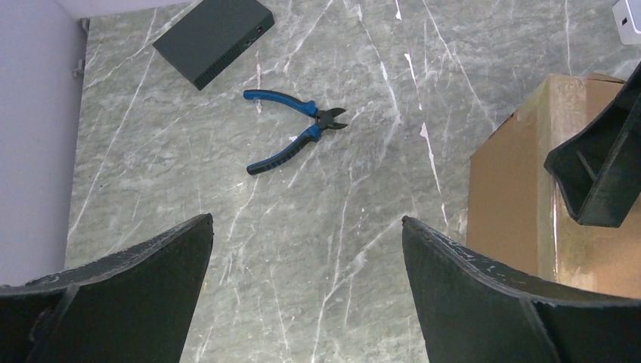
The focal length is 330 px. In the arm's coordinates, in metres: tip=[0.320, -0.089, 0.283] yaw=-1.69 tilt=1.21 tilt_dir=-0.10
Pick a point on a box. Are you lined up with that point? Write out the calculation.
Box: pixel (524, 232)
Spot straight below the gripper: (326, 265)
Error right in the picture: about 0.164 m
Error up in the picture: about 0.016 m
Picture right, in the arm's axes = (cos(yaw), sin(yaw)) = (cos(-1.69), sin(-1.69)) = (-0.119, -0.993)
Picture up, in the arm's axes = (-sin(yaw), cos(yaw)) = (0.993, -0.119)
Move = error right * picture right + error up * picture up = 0.164 * (-0.119, -0.993) + 0.016 * (0.993, -0.119) = (-0.004, -0.165) m
Target = tip + move = (0.320, -0.089) + (-0.004, -0.165) = (0.316, -0.254) m
Distance to move = sqrt((-0.004)^2 + (-0.165)^2) = 0.165 m
Lined up (within 0.02 m)? 0.165 >= 0.02, so no
